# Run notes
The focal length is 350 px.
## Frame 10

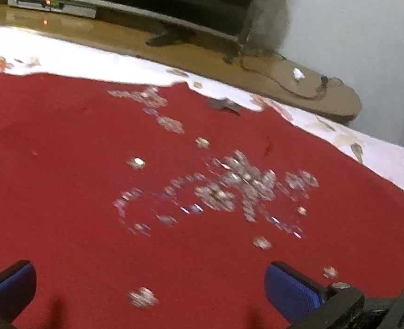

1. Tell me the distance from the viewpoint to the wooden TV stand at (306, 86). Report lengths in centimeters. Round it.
101
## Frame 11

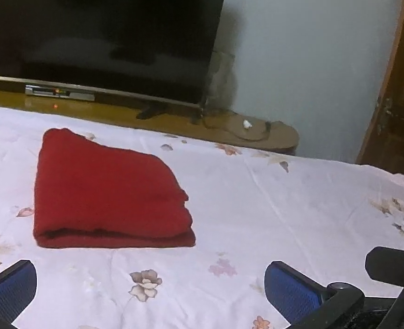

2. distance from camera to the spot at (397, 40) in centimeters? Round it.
151
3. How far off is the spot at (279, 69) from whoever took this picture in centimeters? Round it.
158
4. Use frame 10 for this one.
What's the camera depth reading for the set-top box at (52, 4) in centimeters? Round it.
84
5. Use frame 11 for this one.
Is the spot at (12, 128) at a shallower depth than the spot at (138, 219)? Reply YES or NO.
NO
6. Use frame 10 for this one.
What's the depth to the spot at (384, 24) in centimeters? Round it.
113
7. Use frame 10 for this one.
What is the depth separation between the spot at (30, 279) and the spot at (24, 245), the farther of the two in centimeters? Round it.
8
